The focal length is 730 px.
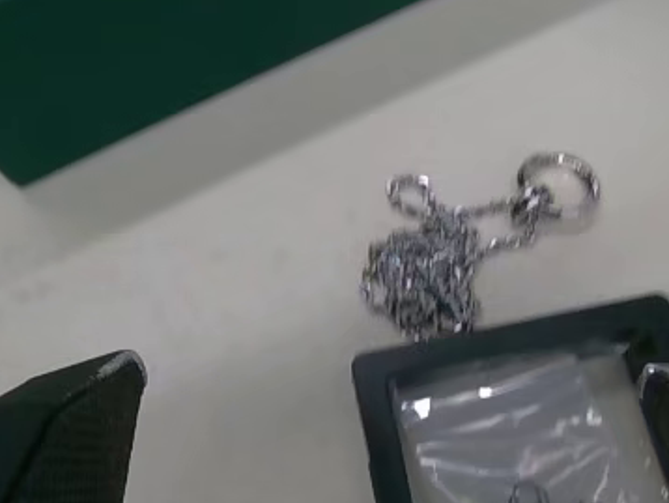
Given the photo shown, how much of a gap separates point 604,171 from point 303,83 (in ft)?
0.27

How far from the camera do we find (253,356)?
16.5 cm

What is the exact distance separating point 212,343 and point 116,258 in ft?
0.11

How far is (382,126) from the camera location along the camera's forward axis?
191 mm

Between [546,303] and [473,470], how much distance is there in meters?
0.04

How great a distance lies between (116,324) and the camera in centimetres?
17.2

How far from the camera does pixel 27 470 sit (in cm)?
6.4

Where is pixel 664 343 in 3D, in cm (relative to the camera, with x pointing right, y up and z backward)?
(6.8, -1.9, -14.7)

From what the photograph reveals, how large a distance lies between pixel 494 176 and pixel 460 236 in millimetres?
19

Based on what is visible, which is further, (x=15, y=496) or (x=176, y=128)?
(x=176, y=128)

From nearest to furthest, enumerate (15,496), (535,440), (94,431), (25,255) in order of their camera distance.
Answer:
1. (15,496)
2. (94,431)
3. (535,440)
4. (25,255)

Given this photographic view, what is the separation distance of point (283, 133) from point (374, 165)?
1.02 inches

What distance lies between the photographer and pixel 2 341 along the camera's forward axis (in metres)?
0.17

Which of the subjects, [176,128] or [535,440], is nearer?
[535,440]

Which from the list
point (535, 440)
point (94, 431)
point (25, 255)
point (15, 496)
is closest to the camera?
point (15, 496)

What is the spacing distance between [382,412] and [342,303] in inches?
1.33

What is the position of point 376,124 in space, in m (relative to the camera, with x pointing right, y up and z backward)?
(0.011, 0.032, -0.192)

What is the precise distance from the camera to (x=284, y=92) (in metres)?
0.20

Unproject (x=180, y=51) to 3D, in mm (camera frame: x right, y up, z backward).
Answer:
(-37, 48, -181)

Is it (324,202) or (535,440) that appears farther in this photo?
(324,202)

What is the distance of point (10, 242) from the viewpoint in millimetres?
184

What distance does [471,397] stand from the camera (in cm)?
15.3

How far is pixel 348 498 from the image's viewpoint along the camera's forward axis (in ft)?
0.49
